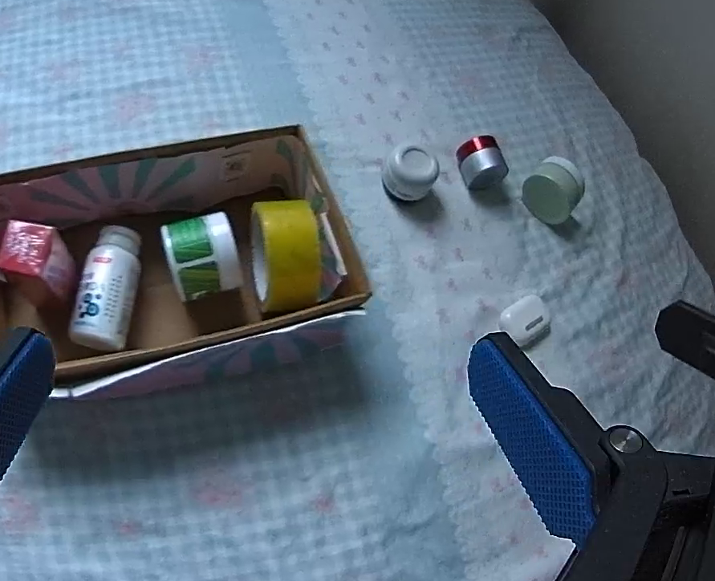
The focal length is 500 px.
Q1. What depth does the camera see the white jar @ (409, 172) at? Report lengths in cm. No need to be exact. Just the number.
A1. 49

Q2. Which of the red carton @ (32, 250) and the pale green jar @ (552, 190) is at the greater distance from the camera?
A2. pale green jar

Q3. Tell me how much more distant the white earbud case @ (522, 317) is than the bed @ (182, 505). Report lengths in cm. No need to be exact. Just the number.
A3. 13

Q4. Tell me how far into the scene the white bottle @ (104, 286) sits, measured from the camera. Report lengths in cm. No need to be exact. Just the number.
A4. 37

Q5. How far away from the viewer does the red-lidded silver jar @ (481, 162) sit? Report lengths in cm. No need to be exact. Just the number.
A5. 52

